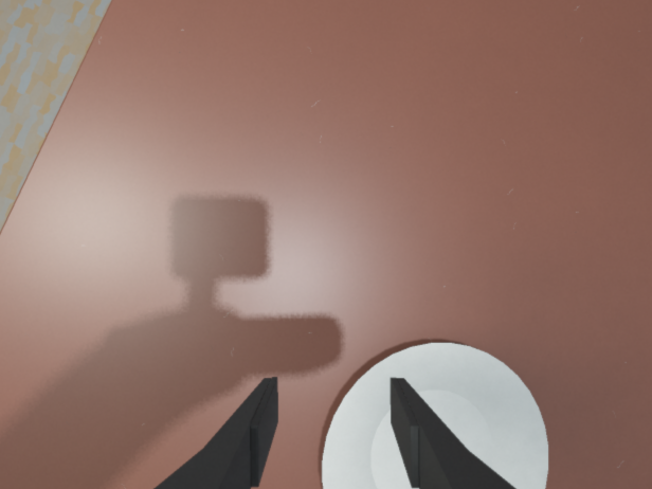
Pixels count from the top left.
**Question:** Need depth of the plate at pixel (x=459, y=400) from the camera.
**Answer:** 27.5 cm

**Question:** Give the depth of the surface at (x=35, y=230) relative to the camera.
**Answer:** 24.3 cm

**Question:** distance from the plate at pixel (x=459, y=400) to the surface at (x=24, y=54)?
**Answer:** 137.8 cm

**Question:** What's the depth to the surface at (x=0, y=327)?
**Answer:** 23.8 cm

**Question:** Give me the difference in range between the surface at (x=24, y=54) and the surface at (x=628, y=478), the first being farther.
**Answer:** 79.0 cm

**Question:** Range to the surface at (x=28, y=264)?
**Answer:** 24.2 cm

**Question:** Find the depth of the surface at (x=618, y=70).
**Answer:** 31.0 cm

